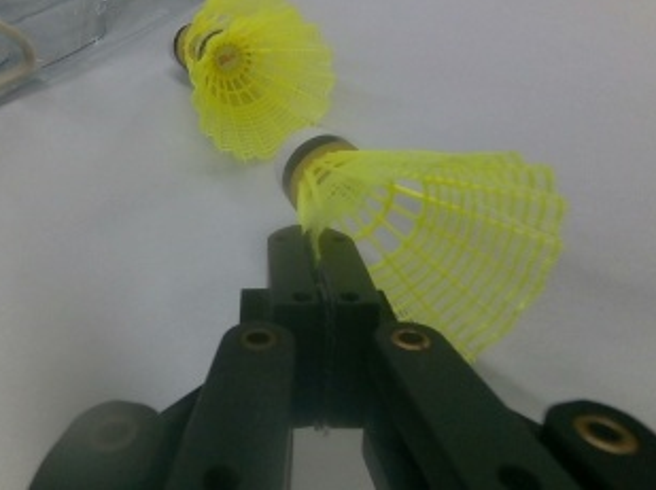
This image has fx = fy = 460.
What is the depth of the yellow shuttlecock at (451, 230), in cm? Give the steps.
True size ≈ 9.1 cm
Opposite edges: (293, 138), (542, 283)
Size in the image = √((542 - 293)² + (283 - 138)²) = 288 px
Distance = focal length × true size / size in the image = 460 × 9.1 / 288 = 14.5 cm
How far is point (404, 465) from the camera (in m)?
0.062
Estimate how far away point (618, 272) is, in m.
0.151
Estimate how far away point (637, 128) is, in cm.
18.9
